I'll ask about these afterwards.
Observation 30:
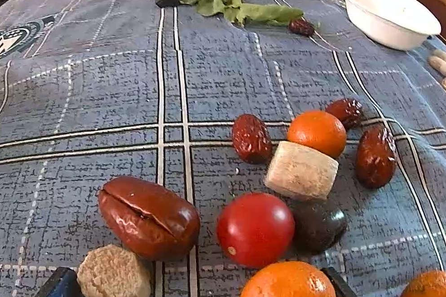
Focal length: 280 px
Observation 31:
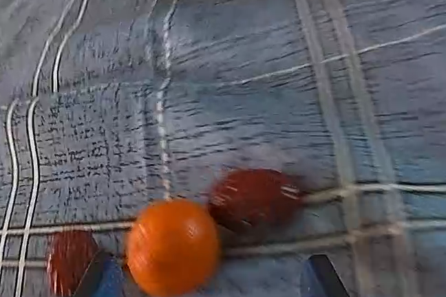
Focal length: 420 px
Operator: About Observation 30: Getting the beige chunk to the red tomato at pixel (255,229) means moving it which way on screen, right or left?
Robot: Right.
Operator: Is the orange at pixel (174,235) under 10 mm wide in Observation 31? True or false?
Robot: False.
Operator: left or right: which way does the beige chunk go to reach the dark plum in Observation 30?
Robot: Right.
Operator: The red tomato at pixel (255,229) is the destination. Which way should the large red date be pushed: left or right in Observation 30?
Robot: Right.
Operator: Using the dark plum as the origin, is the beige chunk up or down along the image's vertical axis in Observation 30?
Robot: Down.
